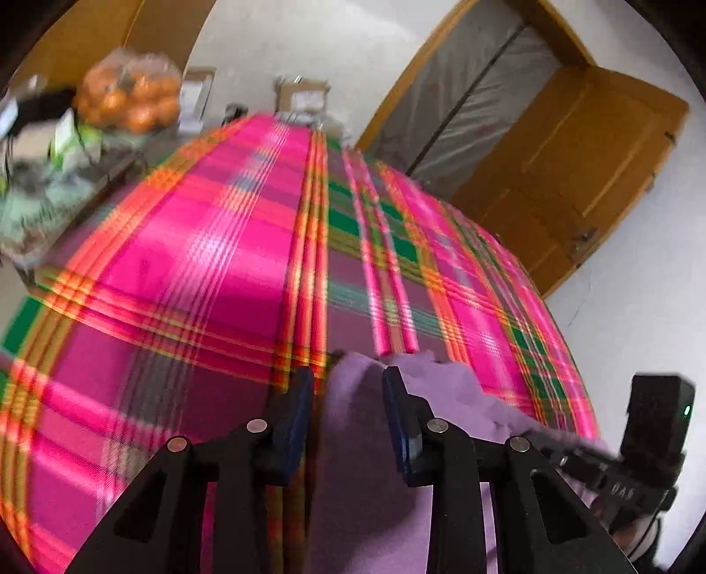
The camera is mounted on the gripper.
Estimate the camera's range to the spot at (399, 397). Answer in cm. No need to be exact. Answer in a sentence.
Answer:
The camera is separated from the spot at (399, 397) by 10 cm.
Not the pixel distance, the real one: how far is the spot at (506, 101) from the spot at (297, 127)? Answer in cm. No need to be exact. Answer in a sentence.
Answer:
A straight line from the spot at (506, 101) to the spot at (297, 127) would be 160 cm long.
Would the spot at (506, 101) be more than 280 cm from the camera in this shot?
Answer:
No
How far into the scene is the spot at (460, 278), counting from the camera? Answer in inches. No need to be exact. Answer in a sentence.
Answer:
The camera is separated from the spot at (460, 278) by 13 in.
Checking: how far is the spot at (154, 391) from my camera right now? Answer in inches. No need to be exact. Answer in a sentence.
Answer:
The estimated depth of the spot at (154, 391) from the camera is 4 in.
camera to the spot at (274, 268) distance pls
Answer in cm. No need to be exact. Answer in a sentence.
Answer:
Relative to the camera, the spot at (274, 268) sits at a depth of 18 cm.
